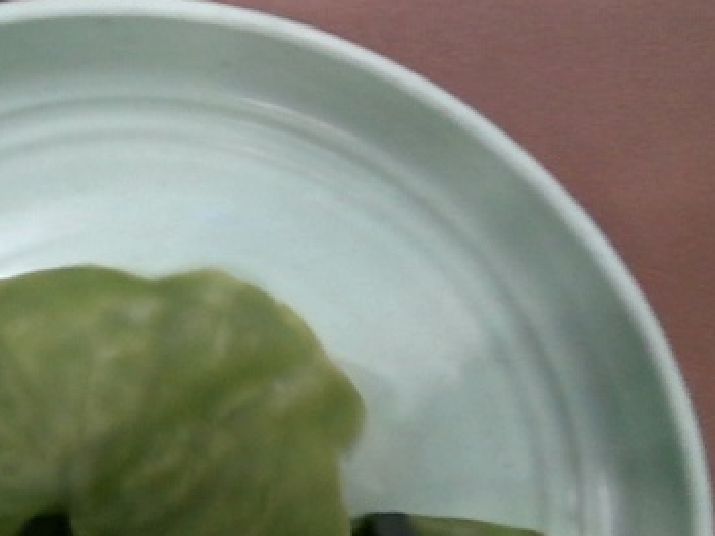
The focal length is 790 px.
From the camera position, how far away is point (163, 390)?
132mm

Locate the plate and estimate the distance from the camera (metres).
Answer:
(227,111), 0.127 metres

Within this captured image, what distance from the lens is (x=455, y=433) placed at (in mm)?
145

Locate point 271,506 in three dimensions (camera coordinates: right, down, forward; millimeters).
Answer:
(-15, 40, 133)

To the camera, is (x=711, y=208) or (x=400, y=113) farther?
(x=711, y=208)

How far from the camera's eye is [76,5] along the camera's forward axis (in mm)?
110

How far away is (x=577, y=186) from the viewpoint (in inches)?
5.85

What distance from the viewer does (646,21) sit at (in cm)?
14.7

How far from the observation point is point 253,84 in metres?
0.123

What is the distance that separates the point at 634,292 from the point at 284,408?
2.39 inches

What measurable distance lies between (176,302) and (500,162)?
0.194ft

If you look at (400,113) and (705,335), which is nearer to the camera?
(400,113)

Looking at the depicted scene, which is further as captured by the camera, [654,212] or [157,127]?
[654,212]

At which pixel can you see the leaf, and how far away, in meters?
(86,416), 0.130 meters

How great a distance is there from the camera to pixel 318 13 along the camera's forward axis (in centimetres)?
13.9

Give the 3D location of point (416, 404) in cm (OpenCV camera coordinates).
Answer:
(1.0, 2.5, 14.5)

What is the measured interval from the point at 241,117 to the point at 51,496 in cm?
7.2

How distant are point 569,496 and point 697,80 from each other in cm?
7.9

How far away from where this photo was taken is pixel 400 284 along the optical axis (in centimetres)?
13.9
